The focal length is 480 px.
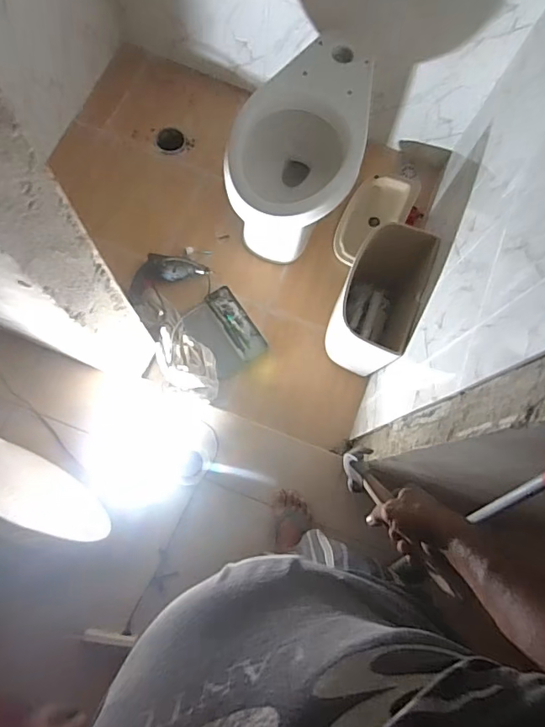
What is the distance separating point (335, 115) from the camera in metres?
1.374

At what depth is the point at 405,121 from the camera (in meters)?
1.734

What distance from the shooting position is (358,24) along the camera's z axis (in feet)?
4.928

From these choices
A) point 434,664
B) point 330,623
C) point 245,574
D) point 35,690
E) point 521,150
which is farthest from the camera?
point 35,690

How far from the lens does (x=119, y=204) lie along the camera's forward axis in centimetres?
168.6

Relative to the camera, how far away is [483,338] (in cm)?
76.2

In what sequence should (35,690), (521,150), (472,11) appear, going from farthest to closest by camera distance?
(472,11), (35,690), (521,150)

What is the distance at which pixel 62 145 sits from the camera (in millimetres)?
1694

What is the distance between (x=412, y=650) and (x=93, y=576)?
4.073 ft

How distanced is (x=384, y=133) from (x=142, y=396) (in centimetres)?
129.9

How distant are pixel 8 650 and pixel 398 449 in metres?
1.048

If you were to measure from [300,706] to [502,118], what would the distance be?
55.65 inches

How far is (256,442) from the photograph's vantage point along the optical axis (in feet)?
4.739

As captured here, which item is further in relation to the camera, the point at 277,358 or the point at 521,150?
the point at 277,358

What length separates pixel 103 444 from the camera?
1486 mm

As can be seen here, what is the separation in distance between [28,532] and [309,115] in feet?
4.314

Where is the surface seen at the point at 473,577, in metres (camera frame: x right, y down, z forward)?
(0.221, 0.236, 0.532)

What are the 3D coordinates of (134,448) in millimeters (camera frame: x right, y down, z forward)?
(-429, 262, 1497)

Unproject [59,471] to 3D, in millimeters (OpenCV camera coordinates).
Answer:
(-583, 295, 1319)

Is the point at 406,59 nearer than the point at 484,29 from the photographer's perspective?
No

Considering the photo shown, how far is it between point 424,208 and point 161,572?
1.537 m

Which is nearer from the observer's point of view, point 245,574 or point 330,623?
point 330,623

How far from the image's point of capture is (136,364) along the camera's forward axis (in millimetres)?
1502
